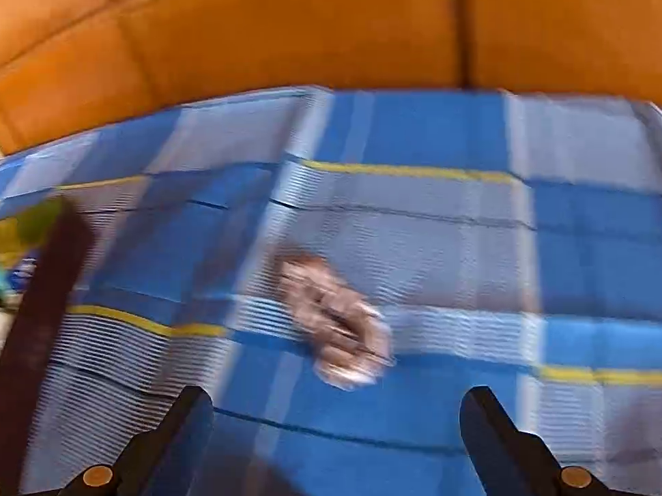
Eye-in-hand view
the brown scrunchie distance from viewpoint (inches) ... 8
